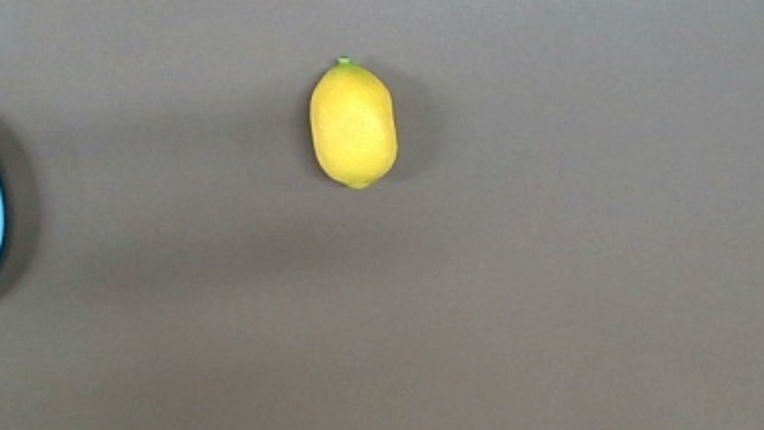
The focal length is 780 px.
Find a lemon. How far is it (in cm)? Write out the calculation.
Location: (352, 127)
Edge pixels: (345, 57), (360, 188)
Size in pixels = sqrt((360 - 345)**2 + (188 - 57)**2) = 132 px
True size ~ 9.5 cm
Depth = focal length * true size / size in pixels = 780 * 9.5 / 132 = 56.1 cm
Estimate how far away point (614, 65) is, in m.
0.574
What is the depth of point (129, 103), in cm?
58.8
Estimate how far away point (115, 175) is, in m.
0.600
